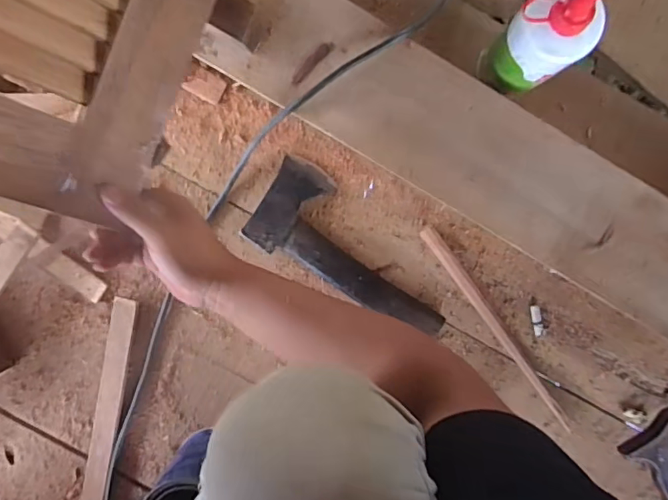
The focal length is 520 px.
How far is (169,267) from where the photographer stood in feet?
1.436

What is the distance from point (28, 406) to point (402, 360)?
0.526 m

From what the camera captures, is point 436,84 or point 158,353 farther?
point 158,353

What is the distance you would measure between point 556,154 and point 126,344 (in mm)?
542

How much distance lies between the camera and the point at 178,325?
0.654m

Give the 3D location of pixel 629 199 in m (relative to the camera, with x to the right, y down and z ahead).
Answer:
(0.296, -0.051, 0.519)

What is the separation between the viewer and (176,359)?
0.658m

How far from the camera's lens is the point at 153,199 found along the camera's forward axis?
448 millimetres

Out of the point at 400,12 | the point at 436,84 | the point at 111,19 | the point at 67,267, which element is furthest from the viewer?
the point at 67,267

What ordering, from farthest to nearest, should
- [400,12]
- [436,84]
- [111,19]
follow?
[400,12] > [436,84] > [111,19]

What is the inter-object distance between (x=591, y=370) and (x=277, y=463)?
1.638 ft

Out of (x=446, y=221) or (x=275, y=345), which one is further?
(x=446, y=221)

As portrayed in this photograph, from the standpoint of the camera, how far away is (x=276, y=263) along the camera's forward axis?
0.641 m

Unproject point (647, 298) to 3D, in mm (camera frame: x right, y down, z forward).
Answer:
(330, 51, 543)

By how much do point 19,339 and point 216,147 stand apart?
13.81 inches

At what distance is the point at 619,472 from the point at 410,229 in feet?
1.331

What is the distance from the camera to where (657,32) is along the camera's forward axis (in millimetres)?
590

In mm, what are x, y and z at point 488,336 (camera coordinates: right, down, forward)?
(191, 106, 639)

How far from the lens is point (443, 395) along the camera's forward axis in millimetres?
413

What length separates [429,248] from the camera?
2.037 ft

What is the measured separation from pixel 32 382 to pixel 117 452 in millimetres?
142

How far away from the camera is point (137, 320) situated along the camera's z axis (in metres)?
0.649

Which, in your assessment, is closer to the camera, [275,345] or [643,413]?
[275,345]
